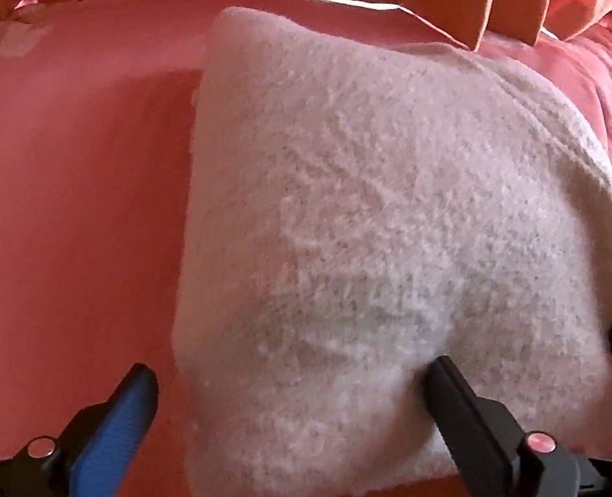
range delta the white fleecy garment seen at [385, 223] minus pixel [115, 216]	-9.1 centimeters
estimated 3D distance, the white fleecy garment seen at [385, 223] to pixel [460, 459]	7.3 centimeters
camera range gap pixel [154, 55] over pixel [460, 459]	22.9 centimeters
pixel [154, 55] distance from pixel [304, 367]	32.6 centimeters
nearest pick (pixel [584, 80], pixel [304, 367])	Pixel [304, 367]
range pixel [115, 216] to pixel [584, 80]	49.6 centimeters
